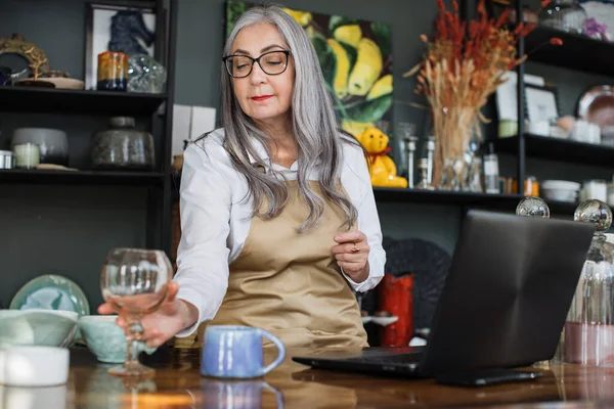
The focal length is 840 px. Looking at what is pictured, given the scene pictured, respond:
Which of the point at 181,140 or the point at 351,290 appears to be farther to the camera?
the point at 181,140

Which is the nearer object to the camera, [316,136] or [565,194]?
[316,136]

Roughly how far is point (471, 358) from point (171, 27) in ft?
7.84

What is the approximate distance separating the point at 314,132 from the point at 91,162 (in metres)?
1.45

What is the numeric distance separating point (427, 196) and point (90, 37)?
5.41 feet

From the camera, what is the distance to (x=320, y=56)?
3.84 metres

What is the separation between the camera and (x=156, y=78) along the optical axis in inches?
127

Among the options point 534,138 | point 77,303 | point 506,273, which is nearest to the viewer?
point 506,273

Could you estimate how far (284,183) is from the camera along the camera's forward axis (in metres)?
2.13

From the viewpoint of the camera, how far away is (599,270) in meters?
1.51

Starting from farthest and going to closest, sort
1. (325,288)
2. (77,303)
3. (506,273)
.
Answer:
(77,303)
(325,288)
(506,273)

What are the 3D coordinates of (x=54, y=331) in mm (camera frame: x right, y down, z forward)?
(-399, 202, 1327)

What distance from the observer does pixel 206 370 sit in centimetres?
115

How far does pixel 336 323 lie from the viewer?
2029mm

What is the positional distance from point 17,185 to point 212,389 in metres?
2.53

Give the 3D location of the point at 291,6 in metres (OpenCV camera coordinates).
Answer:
(-0.07, -0.90, 3.83)

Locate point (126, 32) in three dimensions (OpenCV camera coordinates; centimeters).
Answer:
(-75, -71, 346)

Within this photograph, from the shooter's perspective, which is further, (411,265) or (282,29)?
(411,265)

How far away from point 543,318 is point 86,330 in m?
0.71

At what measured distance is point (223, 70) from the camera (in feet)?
7.16

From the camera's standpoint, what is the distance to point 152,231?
11.3 ft

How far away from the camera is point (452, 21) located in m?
4.01

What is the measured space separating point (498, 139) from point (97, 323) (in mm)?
3060
